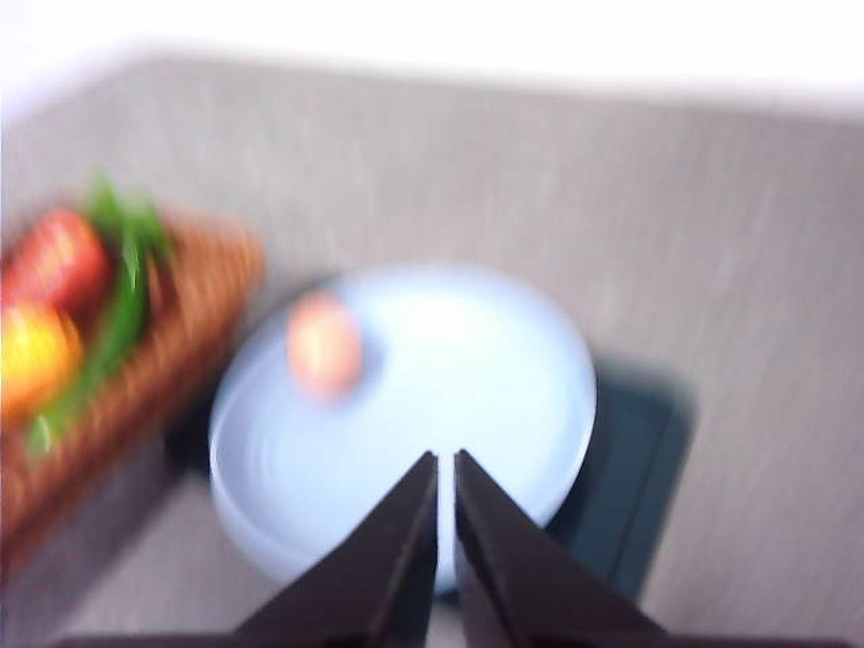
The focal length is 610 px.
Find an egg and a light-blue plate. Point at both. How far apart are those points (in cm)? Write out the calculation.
Egg: pixel (326, 343), depth ≈ 33.8 cm
Light-blue plate: pixel (478, 367), depth ≈ 36.7 cm
Difference in the image plane ≈ 8.8 cm
Depth difference = 36.7 − 33.8 = 2.9 cm
Total distance = √(difference in the image plane² + depth difference²) = √(8.8² + 2.9²) = 9.3 cm
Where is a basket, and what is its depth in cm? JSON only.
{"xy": [184, 347], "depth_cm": 33.0}
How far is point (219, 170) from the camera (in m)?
0.605
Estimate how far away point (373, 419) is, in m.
0.349
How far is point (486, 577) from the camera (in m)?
0.079
